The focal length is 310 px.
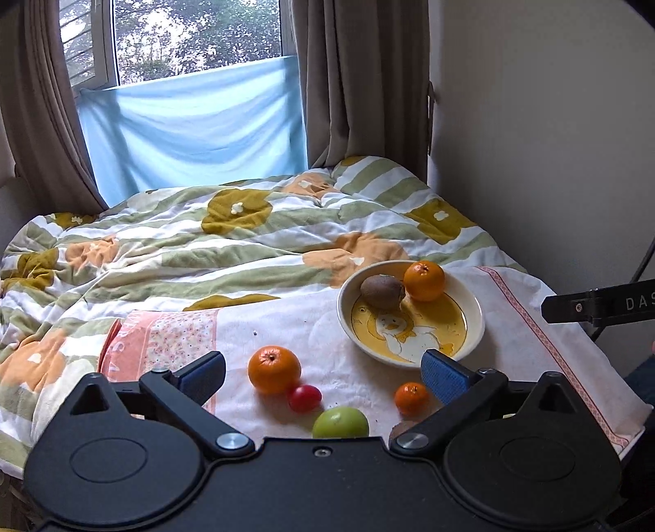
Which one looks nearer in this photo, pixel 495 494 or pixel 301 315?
pixel 495 494

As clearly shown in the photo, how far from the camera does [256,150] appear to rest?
4.578 feet

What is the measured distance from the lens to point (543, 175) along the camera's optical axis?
2.426ft

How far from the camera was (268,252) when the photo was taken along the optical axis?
0.841m

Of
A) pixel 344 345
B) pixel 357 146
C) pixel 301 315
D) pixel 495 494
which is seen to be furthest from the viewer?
pixel 357 146

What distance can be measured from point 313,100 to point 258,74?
1.136ft

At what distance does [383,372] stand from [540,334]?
251 millimetres

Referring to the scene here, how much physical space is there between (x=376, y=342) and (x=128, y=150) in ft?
5.012

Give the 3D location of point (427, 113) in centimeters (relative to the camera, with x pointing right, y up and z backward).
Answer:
(49.3, 80.5, -122.2)

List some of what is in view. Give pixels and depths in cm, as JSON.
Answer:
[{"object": "large orange", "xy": [274, 369], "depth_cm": 30.4}]

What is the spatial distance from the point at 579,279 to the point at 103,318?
1.381 m

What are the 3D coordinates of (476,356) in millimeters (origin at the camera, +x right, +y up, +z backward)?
(196, -93, -347)

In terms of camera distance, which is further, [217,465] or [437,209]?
[437,209]

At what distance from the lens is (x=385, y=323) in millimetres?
393

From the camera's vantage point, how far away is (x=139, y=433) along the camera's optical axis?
0.056 m

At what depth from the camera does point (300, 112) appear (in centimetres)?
133.2

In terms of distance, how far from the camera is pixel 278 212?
91.6 centimetres

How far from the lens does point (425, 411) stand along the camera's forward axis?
0.962ft
